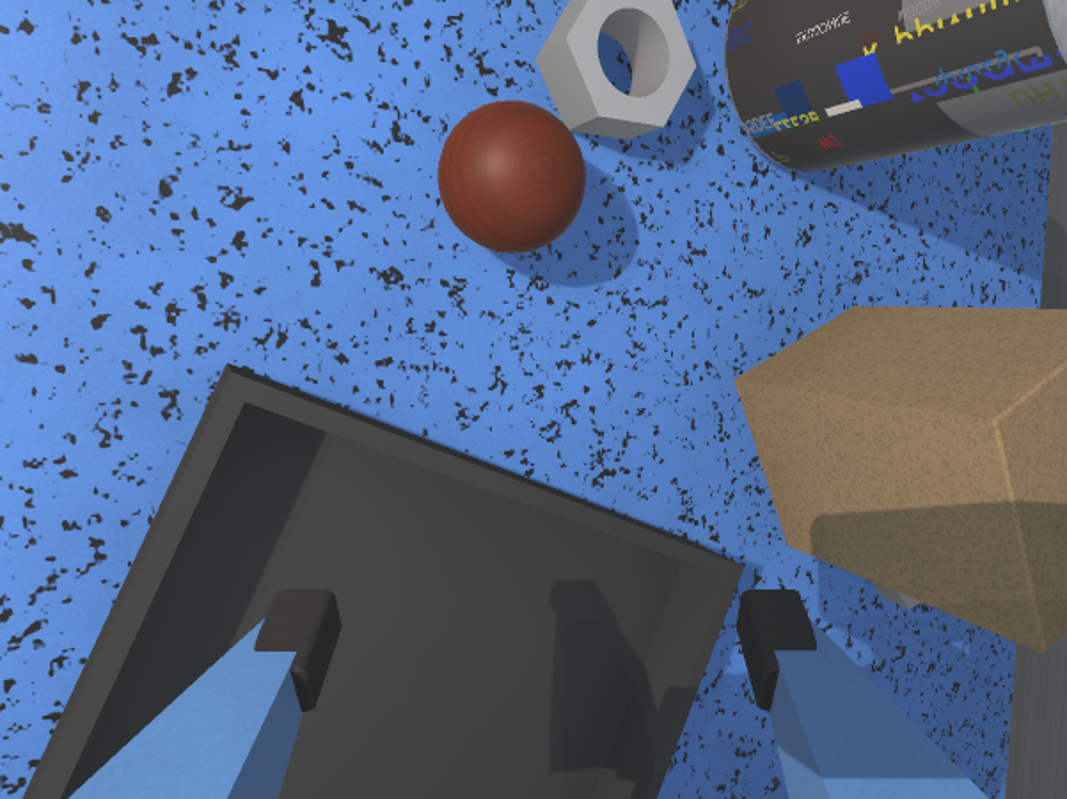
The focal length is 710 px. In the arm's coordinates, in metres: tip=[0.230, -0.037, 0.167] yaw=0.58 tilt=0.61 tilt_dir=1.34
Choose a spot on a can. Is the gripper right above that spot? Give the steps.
Can: pixel (927, 47)
Where the gripper would land if lowered vertically: (392, 475)
Gap right in the picture ≈ 0.119 m
Gap up in the picture ≈ 0.113 m
Picture right, in the arm's axes = (cos(yaw), sin(yaw)) = (cos(0.58), sin(0.58)) = (0.836, 0.548)
Picture up, in the arm's axes = (-sin(yaw), cos(yaw)) = (-0.548, 0.836)
Move = gap right × picture right + gap up × picture up = 0.119 × (0.836, 0.548) + 0.113 × (-0.548, 0.836) = (0.038, 0.160) m
Target = tip + move = (0.230, -0.037) + (0.038, 0.160) = (0.268, 0.123) m
Length of the move = √(0.038² + 0.160²) = 0.164 m
Lined up (within 0.02 m)? 0.164 ≥ 0.02, so no
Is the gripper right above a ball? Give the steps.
Ball: pixel (512, 176)
Where the gripper would land if lowered vertically: (392, 475)
Gap right in the picture ≈ 0.022 m
Gap up in the picture ≈ 0.080 m
Picture right, in the arm's axes = (cos(yaw), sin(yaw)) = (cos(0.58), sin(0.58)) = (0.836, 0.548)
Picture up, in the arm's axes = (-sin(yaw), cos(yaw)) = (-0.548, 0.836)
Move = gap right × picture right + gap up × picture up = 0.022 × (0.836, 0.548) + 0.080 × (-0.548, 0.836) = (-0.025, 0.079) m
Target = tip + move = (0.230, -0.037) + (-0.025, 0.079) = (0.205, 0.042) m
Length of the move = √((-0.025)² + 0.079²) = 0.083 m
Lined up (within 0.02 m)? 0.083 ≥ 0.02, so no
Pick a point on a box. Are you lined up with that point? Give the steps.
Box: pixel (959, 455)
Where the gripper would land if lowered vertically: (392, 475)
Gap right in the picture ≈ 0.130 m
Gap up in the picture ≈ 0.008 m
Picture right, in the arm's axes = (cos(yaw), sin(yaw)) = (cos(0.58), sin(0.58)) = (0.836, 0.548)
Picture up, in the arm's axes = (-sin(yaw), cos(yaw)) = (-0.548, 0.836)
Move = gap right × picture right + gap up × picture up = 0.130 × (0.836, 0.548) + 0.008 × (-0.548, 0.836) = (0.104, 0.078) m
Target = tip + move = (0.230, -0.037) + (0.104, 0.078) = (0.334, 0.041) m
Length of the move = √(0.104² + 0.078²) = 0.130 m
Lined up (within 0.02 m)? 0.130 ≥ 0.02, so no
